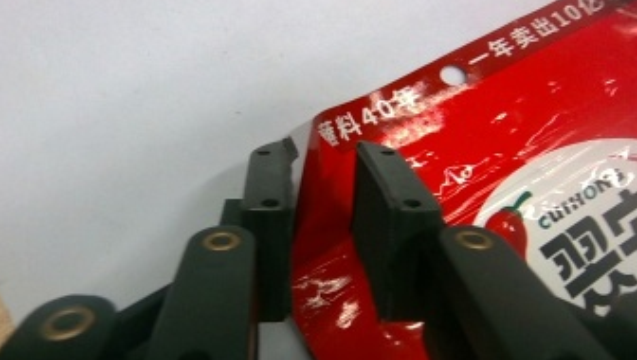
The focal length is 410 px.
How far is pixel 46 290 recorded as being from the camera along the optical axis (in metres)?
0.09

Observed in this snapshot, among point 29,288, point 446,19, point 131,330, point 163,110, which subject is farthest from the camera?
point 446,19

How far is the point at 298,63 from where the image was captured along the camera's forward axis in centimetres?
12.3

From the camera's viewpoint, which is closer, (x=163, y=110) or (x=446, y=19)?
(x=163, y=110)

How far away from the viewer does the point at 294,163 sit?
0.11 meters

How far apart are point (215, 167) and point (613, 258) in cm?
10.3

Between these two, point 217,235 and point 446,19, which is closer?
point 217,235

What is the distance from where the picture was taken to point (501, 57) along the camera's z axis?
12.7 centimetres

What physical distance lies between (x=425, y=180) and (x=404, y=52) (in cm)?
4.5

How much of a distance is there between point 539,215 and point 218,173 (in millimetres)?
83

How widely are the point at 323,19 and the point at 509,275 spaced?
0.10m

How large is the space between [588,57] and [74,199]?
0.492ft

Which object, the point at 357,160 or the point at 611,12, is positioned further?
the point at 611,12

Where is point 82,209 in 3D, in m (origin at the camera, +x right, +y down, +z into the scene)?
(-0.060, 0.007, 0.100)

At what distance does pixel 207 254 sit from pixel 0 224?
6.8 cm

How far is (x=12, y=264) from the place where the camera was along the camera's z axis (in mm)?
94

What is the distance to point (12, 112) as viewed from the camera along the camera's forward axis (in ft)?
0.36

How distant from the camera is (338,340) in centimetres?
9.4

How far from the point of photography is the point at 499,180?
108 mm

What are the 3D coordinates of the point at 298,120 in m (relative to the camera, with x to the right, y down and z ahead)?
(-0.006, -0.017, 0.116)

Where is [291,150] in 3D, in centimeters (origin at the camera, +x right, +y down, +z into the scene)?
(-0.8, -0.8, 11.1)

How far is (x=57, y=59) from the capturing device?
11.6 centimetres

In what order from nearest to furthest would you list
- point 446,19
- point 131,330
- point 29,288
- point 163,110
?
point 131,330 → point 29,288 → point 163,110 → point 446,19
